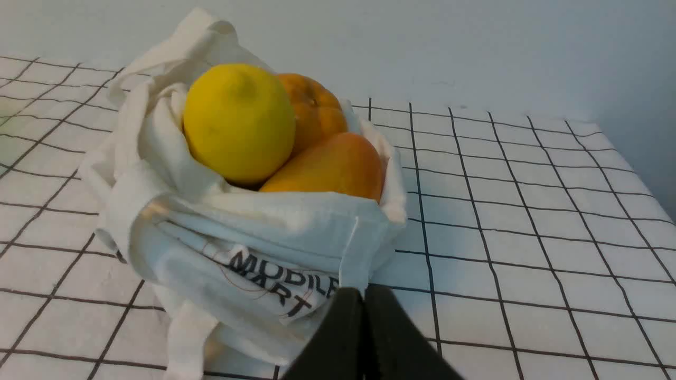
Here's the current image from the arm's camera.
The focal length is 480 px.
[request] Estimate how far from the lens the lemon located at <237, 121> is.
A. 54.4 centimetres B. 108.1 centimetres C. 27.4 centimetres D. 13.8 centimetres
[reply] C
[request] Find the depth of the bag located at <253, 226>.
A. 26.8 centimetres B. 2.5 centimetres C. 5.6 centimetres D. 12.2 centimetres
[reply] A
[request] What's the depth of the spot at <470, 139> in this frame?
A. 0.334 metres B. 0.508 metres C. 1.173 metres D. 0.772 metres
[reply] B
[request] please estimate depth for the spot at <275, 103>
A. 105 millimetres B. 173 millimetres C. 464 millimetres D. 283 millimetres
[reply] D
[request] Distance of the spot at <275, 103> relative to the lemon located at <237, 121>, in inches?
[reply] 1.0 inches.
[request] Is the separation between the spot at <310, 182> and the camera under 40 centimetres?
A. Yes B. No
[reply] A
